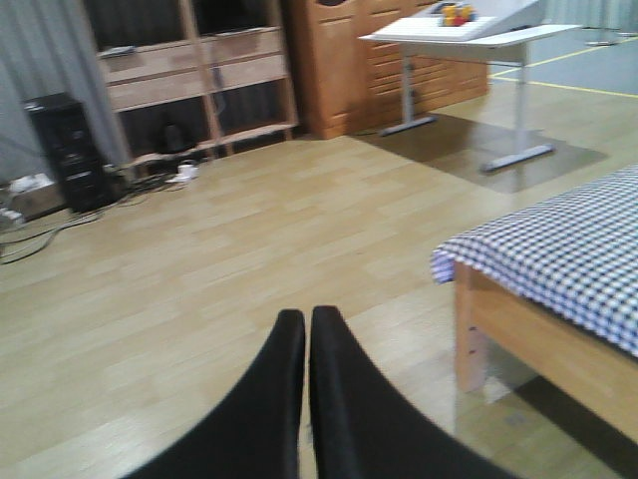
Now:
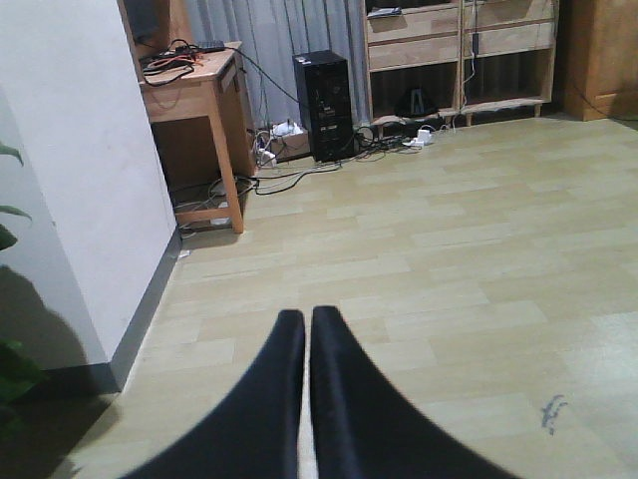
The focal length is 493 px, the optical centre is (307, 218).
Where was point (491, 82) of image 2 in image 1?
[244, 111]
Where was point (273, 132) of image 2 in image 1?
[12, 188]
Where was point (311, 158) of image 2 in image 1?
[67, 210]
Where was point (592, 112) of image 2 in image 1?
[331, 131]
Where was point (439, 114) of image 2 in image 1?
[199, 147]
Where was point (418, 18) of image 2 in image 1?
[154, 55]
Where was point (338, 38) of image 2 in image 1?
[74, 79]
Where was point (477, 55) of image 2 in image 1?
[222, 88]
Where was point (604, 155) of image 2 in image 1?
[343, 168]
